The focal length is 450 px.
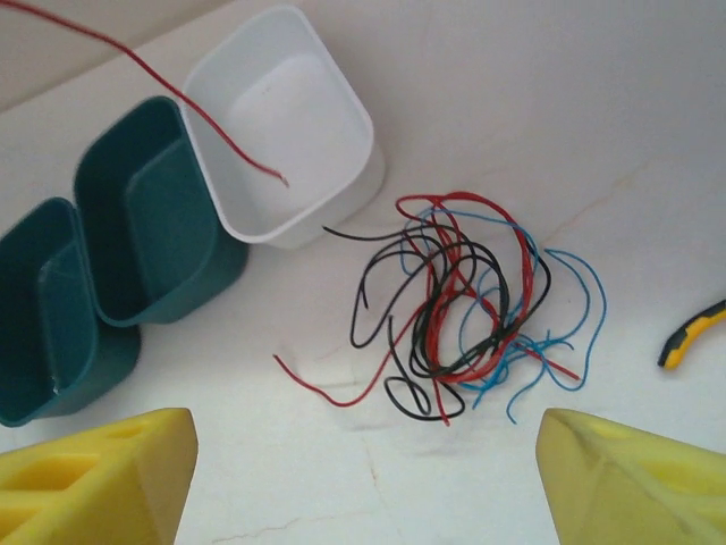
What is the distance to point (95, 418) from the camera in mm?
497

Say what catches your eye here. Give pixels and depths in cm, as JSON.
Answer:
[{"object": "yellow-and-black handle", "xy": [692, 335], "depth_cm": 28.6}]

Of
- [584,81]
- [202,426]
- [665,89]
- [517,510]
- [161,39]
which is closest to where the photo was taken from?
[517,510]

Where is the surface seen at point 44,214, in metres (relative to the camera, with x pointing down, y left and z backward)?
(-0.071, 0.383, -0.535)

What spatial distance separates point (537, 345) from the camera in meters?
0.331

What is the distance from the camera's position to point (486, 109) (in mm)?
401

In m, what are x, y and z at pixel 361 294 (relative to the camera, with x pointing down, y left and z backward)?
(0.020, -0.001, -0.404)

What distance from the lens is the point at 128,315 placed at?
1.519ft

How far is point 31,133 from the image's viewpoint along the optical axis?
704mm

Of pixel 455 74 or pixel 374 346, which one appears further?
pixel 455 74

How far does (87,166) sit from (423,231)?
406 mm

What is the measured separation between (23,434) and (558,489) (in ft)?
2.143

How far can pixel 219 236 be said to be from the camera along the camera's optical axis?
408mm

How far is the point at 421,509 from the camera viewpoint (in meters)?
0.338

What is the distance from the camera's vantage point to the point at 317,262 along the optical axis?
1.414 ft

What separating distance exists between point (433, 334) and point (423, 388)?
1.76 inches

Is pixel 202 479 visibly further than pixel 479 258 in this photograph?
Yes

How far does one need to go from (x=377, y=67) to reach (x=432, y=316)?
270 millimetres
